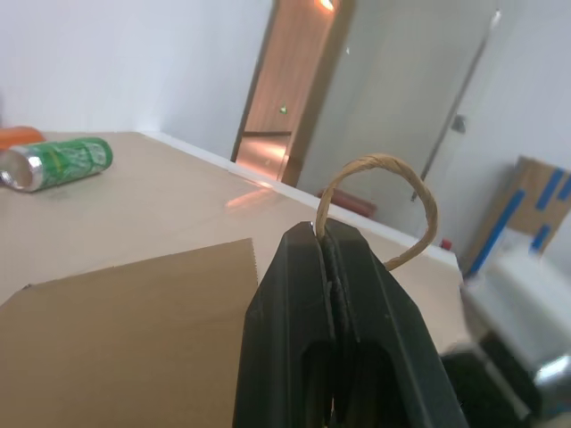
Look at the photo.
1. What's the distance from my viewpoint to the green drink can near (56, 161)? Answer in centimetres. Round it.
44 cm.
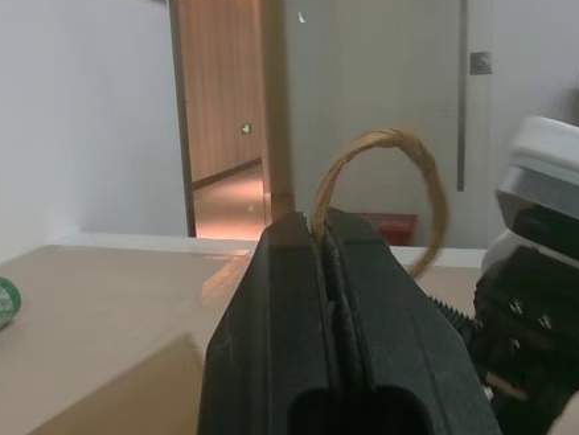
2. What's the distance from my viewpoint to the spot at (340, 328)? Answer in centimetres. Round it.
7 cm.
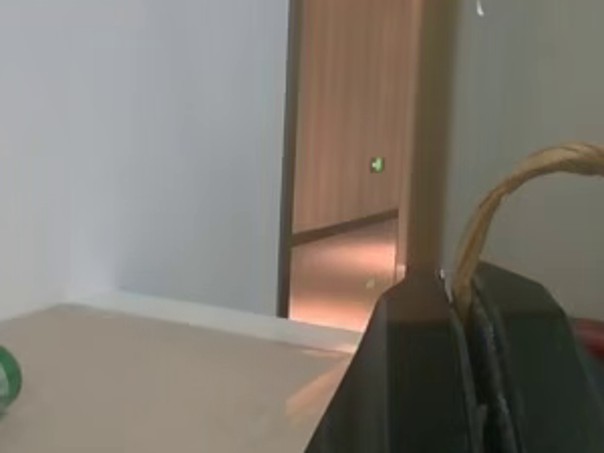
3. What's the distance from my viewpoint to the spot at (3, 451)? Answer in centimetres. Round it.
55 cm.
